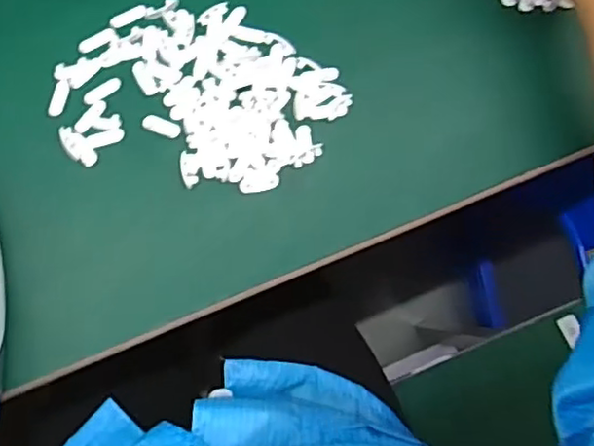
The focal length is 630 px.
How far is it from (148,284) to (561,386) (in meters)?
0.27

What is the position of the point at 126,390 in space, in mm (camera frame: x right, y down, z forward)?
(-179, 168, 668)

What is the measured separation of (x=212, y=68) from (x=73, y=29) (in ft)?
0.38

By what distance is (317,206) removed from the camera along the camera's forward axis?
1.548 ft

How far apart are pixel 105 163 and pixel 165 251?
0.08 metres

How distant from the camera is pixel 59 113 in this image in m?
0.46

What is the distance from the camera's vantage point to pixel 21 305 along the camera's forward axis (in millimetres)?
441

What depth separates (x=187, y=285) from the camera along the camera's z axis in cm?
46.3

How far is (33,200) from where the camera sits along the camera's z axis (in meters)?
0.45

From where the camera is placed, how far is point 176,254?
1.516ft

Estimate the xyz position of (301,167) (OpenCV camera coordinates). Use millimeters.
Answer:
(2, -43, 469)

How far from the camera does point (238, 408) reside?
0.52 metres

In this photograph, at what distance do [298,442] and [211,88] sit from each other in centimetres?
27.5

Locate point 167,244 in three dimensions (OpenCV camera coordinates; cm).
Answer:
(-9.6, 1.4, 46.1)

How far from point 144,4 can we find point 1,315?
25.3cm

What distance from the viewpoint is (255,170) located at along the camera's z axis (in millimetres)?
464

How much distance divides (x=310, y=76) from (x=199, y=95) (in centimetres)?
8.6

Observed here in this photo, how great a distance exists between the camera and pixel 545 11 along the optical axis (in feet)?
1.64
